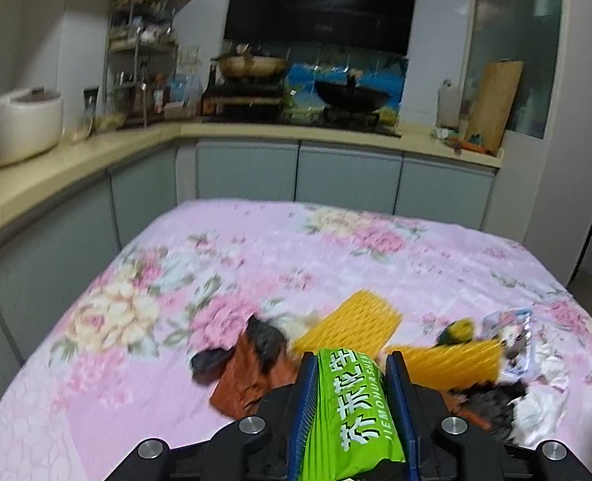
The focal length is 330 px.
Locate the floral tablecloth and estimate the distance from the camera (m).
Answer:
[131, 301], 0.317 m

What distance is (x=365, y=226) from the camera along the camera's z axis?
51.9 cm

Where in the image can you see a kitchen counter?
(51, 166)

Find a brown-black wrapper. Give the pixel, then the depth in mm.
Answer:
(252, 361), 201 mm

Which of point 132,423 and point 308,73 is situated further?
point 308,73

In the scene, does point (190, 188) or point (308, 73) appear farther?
point (308, 73)

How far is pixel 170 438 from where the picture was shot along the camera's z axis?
185 mm

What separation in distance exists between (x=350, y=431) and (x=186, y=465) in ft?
0.140

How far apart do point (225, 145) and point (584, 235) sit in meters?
1.324

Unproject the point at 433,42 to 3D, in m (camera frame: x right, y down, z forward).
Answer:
(0.630, -1.023, 1.365)

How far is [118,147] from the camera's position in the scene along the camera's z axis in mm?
719

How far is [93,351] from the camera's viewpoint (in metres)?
0.250

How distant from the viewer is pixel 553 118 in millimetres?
746

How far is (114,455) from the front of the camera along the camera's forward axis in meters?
0.164

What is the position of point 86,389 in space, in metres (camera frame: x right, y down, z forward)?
(-0.175, 0.110, 0.212)

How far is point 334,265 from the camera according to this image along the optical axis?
0.407m

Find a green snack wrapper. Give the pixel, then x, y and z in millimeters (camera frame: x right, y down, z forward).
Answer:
(354, 415), at (15, 46, 79)

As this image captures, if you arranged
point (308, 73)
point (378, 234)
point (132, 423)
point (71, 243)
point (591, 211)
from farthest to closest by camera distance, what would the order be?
point (308, 73), point (591, 211), point (71, 243), point (378, 234), point (132, 423)

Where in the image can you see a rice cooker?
[24,122]

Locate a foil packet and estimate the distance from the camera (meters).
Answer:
(511, 333), 0.249 meters

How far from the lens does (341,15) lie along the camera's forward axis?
4.148ft

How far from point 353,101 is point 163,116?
2.596 feet

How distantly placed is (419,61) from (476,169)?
2.368 feet
